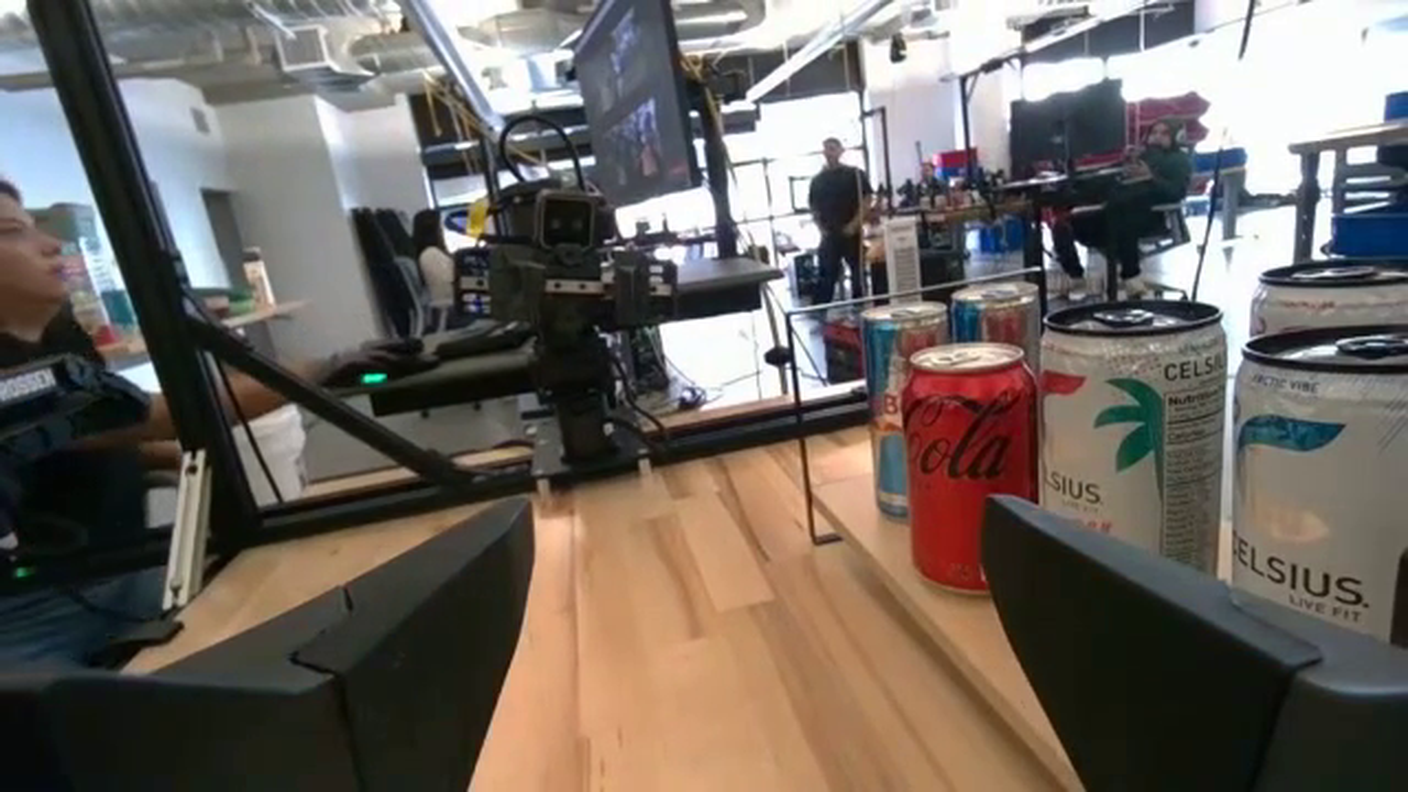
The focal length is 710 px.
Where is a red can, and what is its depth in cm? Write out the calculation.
Location: (971, 392)
Edges: (967, 343), (975, 590)
Size in the image = √((975 - 967)² + (590 - 343)²) = 247 px
Real size ≈ 12.6 cm
Distance = focal length × real size / size in the image = 710 × 12.6 / 247 = 36.2 cm
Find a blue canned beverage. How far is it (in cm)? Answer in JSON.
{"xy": [903, 328], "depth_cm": 42.9}
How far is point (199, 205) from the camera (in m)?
4.339
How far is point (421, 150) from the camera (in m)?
4.861
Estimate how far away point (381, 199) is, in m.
4.816
